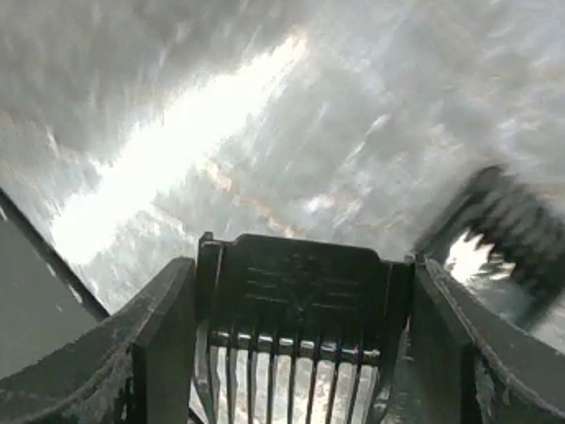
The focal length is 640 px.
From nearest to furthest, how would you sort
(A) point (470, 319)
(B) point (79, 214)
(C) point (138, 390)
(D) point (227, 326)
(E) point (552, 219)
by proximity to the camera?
1. (C) point (138, 390)
2. (A) point (470, 319)
3. (D) point (227, 326)
4. (E) point (552, 219)
5. (B) point (79, 214)

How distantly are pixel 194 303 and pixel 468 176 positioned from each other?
0.444 ft

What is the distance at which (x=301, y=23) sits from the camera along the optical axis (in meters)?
0.224

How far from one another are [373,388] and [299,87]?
4.79 inches

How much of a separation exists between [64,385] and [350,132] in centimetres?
16.0

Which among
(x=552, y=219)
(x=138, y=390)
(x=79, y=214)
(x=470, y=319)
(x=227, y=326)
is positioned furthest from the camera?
(x=79, y=214)

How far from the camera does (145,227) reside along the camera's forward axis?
0.237 metres

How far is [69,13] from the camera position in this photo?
0.767 feet

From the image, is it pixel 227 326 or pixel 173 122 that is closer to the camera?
pixel 227 326

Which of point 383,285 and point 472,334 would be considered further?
point 383,285

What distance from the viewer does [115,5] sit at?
0.232m

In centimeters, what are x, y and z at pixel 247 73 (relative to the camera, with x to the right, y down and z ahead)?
(-1.2, -4.9, 22.8)

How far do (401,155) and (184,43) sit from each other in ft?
0.285

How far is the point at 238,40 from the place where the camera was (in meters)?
0.227

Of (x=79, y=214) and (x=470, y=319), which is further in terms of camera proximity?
(x=79, y=214)

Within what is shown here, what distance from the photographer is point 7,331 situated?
9.63 inches

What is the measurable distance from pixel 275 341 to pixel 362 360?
18mm

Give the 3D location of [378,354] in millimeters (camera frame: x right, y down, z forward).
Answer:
(20, 29, 134)

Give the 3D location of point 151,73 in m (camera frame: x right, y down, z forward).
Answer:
(-0.047, -0.050, 0.232)

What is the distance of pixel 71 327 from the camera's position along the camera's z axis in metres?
0.242

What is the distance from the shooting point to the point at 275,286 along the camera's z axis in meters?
0.140

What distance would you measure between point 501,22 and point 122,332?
0.571 ft

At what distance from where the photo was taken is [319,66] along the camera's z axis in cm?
22.5
